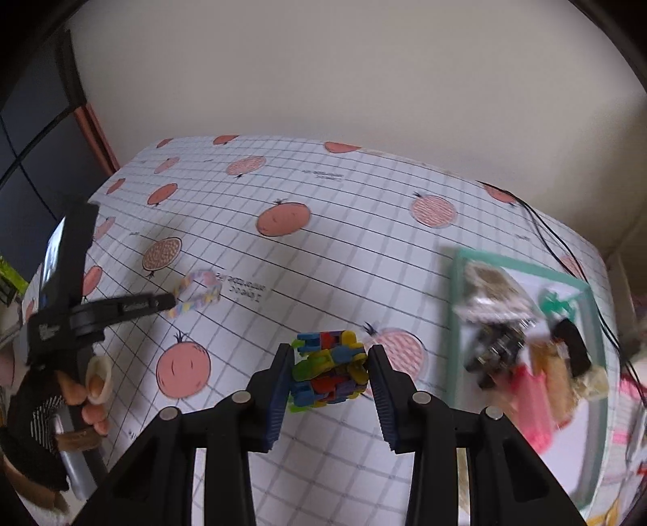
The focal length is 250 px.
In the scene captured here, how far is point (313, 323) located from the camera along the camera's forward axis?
23.3 centimetres

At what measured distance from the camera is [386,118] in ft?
1.229

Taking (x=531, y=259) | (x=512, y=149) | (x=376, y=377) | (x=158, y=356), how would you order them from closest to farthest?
(x=376, y=377) < (x=158, y=356) < (x=531, y=259) < (x=512, y=149)

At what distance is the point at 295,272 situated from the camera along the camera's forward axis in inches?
10.40

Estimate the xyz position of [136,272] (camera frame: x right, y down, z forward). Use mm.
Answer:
(-280, -19, 284)

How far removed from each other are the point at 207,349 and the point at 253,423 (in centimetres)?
18.2

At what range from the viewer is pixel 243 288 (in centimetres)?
25.8

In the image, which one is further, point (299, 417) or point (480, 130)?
point (480, 130)

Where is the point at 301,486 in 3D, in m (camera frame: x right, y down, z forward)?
(-0.022, 0.164, 0.154)

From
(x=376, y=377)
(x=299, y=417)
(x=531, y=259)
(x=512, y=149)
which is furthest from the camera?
(x=512, y=149)

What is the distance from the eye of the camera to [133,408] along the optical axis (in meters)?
0.185

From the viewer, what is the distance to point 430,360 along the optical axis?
205 mm

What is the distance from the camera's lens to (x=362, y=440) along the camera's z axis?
0.174 m

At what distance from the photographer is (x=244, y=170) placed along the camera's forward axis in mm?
388

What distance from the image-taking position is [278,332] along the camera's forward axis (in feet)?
0.752

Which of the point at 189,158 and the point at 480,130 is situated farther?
the point at 189,158

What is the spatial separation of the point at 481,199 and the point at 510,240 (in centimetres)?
8.6

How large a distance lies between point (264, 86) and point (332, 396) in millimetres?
583

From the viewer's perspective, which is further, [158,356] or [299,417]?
[158,356]

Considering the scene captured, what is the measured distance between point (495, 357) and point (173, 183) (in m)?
0.575

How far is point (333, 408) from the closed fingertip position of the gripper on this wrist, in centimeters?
9.0

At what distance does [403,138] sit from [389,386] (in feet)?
1.486

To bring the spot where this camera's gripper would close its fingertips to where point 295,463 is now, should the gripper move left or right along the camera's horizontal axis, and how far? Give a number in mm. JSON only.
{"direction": "left", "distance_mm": 28}

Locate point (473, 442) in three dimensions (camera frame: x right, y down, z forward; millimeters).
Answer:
(50, 53, 61)

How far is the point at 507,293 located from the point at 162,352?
0.348 metres

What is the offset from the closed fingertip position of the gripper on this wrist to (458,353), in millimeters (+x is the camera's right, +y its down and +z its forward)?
(107, 20, 51)

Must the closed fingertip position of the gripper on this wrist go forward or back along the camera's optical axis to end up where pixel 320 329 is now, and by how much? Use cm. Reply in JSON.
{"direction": "forward", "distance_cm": 10.0}
